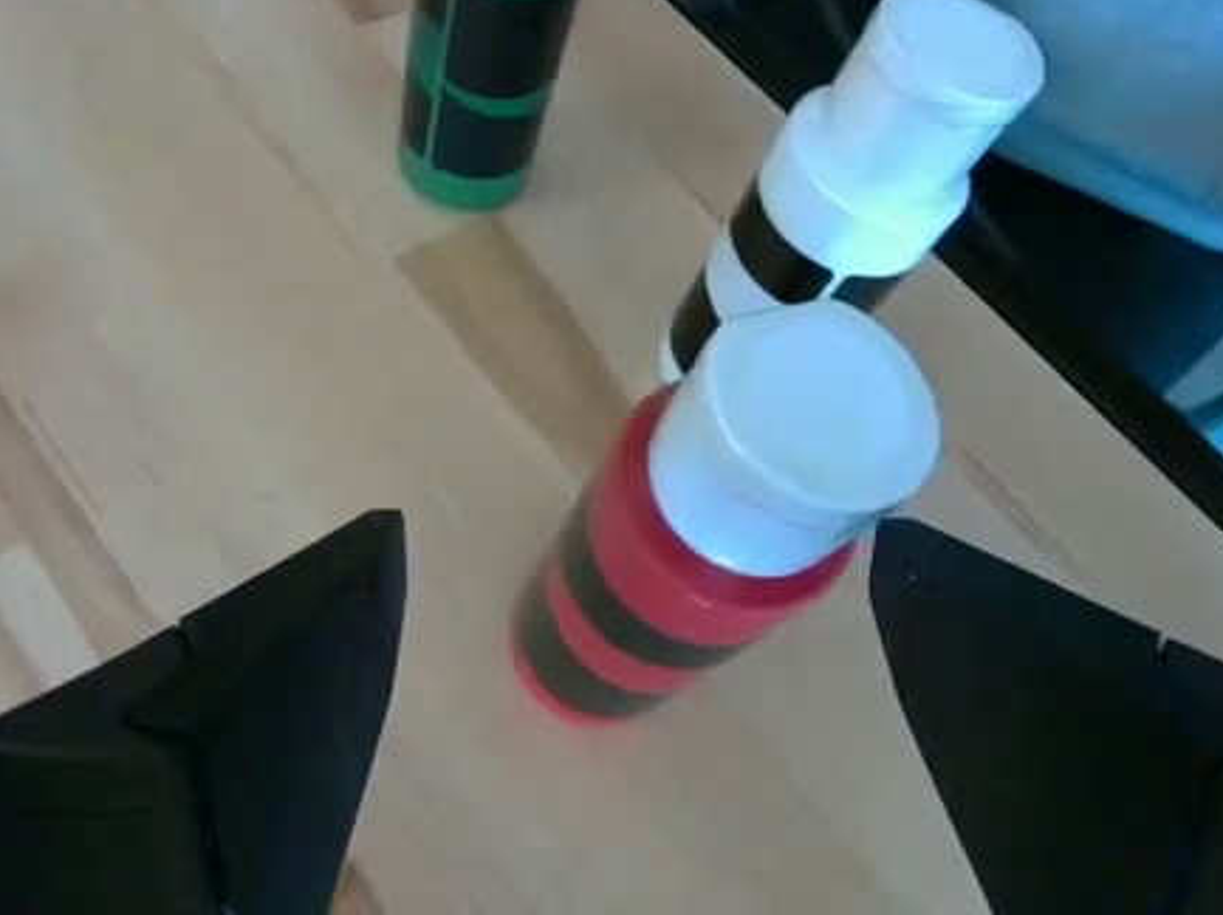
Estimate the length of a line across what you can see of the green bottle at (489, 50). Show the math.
Actual span ≈ 3.2 cm
Edge pixels: (409, 41), (560, 58)
Span in the image = √((560 − 409)² + (58 − 41)²) = 152 px
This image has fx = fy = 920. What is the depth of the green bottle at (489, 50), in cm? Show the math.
Depth = focal length × actual span / span in the image = 920 × 3.2 / 152 = 19.4 cm
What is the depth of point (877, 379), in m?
0.099
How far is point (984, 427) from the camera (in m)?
0.231
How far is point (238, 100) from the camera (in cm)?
22.7
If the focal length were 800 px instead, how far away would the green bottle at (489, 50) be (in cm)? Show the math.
Depth = focal length × actual span / span in the image = 800 × 3.2 / 152 = 16.8 cm
